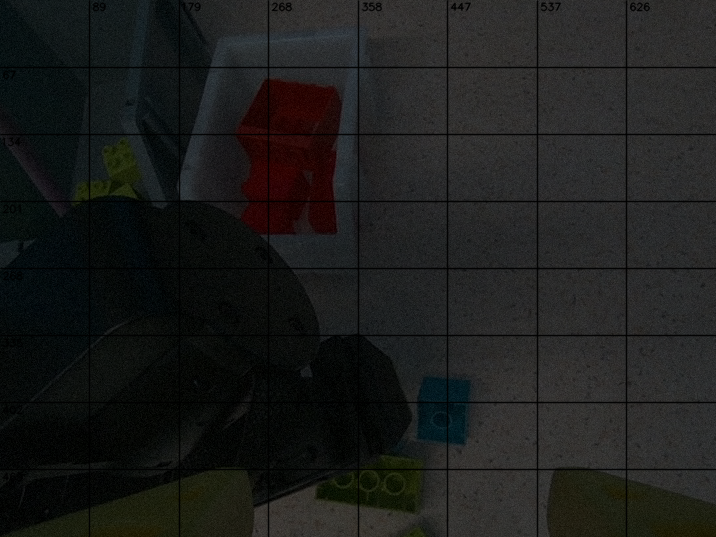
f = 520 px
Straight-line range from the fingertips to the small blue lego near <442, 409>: 0.233 metres.
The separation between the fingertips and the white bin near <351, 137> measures 0.293 metres.
